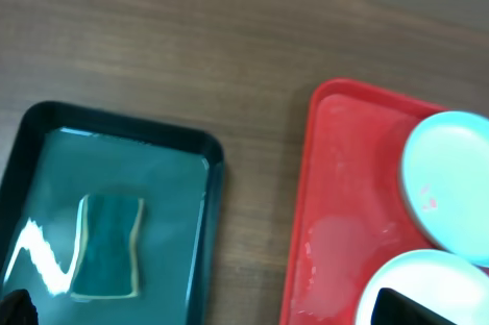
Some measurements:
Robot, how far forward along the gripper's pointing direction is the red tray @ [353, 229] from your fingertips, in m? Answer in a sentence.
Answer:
The forward offset of the red tray @ [353, 229] from the gripper's fingertips along the tool axis is 0.23 metres.
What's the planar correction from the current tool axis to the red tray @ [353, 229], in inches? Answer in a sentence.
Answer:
The in-plane displacement from the gripper axis to the red tray @ [353, 229] amounts to 6 inches to the right and 5 inches down.
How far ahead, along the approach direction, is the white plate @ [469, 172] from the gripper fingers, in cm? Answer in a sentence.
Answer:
The approach-axis offset between the TCP and the white plate @ [469, 172] is 30 centimetres.
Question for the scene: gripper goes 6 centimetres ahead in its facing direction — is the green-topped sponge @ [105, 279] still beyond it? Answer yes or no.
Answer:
yes
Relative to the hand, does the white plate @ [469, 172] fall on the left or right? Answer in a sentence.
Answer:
Relative to my fingers, the white plate @ [469, 172] is on my right.
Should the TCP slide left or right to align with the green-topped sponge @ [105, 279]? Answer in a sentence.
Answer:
With the gripper as reference, the green-topped sponge @ [105, 279] sits to the left.
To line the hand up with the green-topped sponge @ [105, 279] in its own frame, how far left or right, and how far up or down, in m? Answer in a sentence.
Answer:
To center the green-topped sponge @ [105, 279] on the tool axis, the gripper moves 0.08 metres to the left and 0.12 metres down.
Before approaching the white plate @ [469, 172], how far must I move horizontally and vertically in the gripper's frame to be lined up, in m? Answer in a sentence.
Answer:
The sideways and vertical offset from the gripper's axis to the white plate @ [469, 172] is 0.32 metres to the right and 0.09 metres down.
